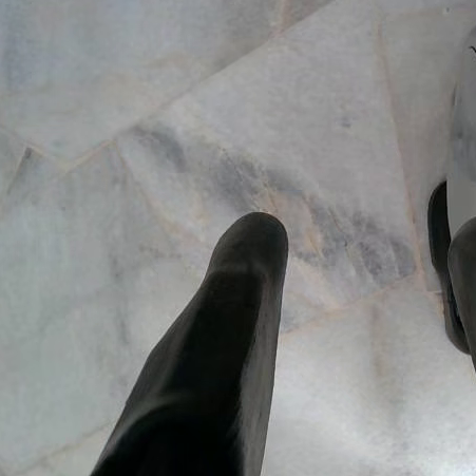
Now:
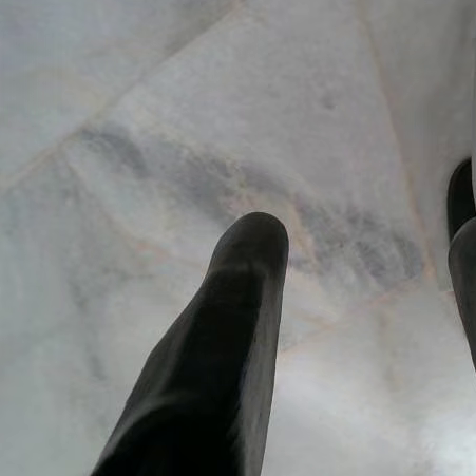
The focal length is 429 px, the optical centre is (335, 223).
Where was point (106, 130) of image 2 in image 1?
[155, 129]
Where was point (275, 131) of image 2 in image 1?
[299, 142]
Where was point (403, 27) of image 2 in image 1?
[414, 65]
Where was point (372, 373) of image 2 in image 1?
[362, 358]
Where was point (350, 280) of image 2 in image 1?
[351, 275]
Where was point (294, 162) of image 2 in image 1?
[312, 169]
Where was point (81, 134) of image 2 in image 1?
[135, 131]
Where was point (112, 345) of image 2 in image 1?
[139, 314]
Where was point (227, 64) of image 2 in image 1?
[263, 83]
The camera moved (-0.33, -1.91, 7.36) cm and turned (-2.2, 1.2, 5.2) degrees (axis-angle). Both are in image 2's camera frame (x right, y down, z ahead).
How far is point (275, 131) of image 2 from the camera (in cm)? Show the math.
In image 1: (299, 142)
Lens distortion: small
With the camera's turn undone = (299, 142) rotated by (2.2, -1.2, -5.2) degrees = (282, 129)
Parallax in x = 282 - 275 = 7 px, too small to triangulate
Depth by eye ≈ 44.8 cm
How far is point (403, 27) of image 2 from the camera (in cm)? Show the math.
In image 1: (414, 65)
Lens distortion: small
With the camera's turn undone = (414, 65) rotated by (2.2, -1.2, -5.2) degrees = (390, 40)
Parallax in x = 390 - 403 = -13 px
Pixels from centre = 390 - 335 = 55 px
Depth = (focal length * move right - pixels from centre * move ahead) / parallax = (429 * (-0.33) - 55 * 7.36) / (-13) = (-141.57 - 404.8) / (-13) = -546.37 / (-13) = 42.0 cm
